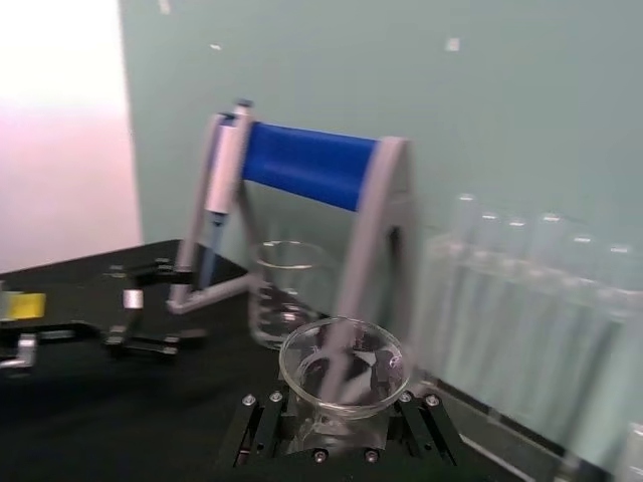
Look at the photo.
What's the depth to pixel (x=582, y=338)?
About 35.1 centimeters
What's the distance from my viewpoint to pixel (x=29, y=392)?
About 40.2 centimeters
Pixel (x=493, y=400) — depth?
About 42.0 centimeters
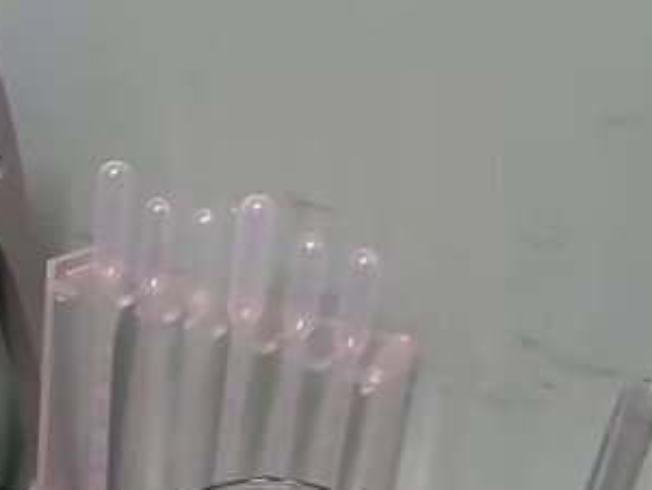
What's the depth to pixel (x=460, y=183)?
About 35.9 centimeters
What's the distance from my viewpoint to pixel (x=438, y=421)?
About 38.4 centimeters
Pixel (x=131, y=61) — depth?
About 41.0 centimeters
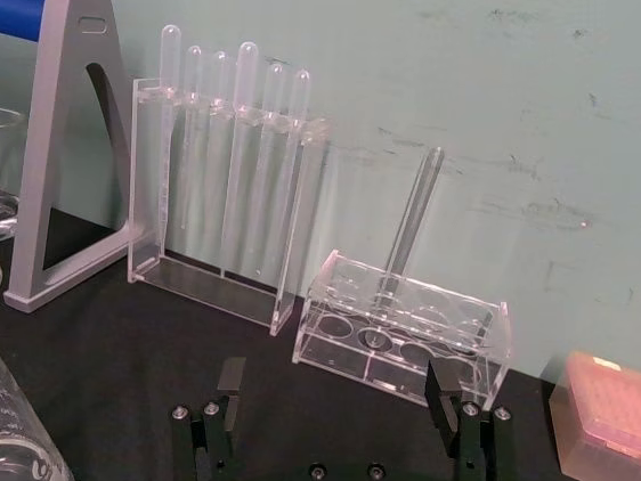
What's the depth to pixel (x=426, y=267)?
About 40.8 centimeters
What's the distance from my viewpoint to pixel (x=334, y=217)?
About 42.0 centimeters
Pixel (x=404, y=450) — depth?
About 31.4 centimeters
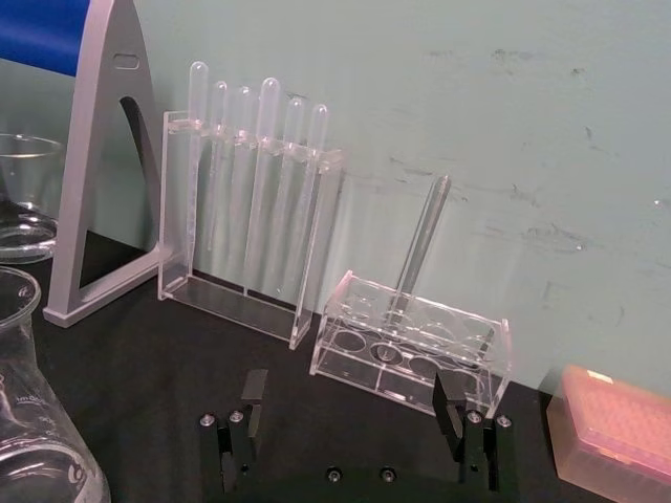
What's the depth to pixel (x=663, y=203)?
About 32.0 centimeters
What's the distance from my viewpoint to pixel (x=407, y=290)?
About 41.3 centimeters
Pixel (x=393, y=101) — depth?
About 35.7 centimeters
